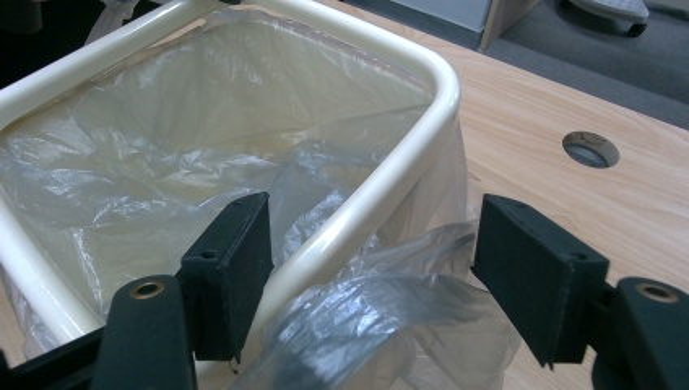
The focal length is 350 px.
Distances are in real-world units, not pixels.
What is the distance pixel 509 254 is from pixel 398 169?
2.30 inches

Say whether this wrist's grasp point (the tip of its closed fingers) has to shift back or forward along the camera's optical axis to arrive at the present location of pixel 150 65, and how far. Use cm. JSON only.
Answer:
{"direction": "forward", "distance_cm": 11.3}

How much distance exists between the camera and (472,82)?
404 mm

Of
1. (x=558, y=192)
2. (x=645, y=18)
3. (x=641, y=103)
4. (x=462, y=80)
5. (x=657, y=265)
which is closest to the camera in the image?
(x=657, y=265)

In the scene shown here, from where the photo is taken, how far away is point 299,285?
0.316 feet

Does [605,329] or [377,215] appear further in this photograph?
[377,215]

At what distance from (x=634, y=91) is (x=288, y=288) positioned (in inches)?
64.93

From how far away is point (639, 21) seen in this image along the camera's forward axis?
4.752ft

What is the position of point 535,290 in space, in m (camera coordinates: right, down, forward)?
(0.041, 0.020, 0.075)

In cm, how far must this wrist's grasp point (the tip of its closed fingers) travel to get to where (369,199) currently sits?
1.0

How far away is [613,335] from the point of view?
0.06 meters

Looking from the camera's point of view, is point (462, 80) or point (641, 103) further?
point (641, 103)

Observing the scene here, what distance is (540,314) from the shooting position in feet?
0.24

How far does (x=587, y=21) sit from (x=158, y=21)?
193.4 cm

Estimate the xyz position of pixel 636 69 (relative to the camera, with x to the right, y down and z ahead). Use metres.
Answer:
(1.134, -0.487, 1.360)

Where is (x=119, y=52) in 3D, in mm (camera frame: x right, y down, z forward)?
(-129, -82, 202)

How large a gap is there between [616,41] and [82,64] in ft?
6.27

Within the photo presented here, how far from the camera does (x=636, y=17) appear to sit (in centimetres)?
144.4

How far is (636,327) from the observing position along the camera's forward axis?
2.10 inches

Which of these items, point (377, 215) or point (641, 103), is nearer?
point (377, 215)

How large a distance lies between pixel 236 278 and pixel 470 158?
0.984 ft

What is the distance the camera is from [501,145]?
34.1 cm

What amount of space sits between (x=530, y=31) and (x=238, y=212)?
183.6 centimetres

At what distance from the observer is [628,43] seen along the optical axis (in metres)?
1.46

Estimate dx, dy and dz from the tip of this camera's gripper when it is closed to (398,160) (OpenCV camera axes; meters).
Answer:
(0.013, -0.020, 0.025)

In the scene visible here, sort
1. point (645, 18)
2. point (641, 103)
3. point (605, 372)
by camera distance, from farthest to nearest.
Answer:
point (645, 18), point (641, 103), point (605, 372)

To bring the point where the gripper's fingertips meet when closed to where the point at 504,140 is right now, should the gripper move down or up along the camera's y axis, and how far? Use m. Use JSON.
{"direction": "up", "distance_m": 0.060}
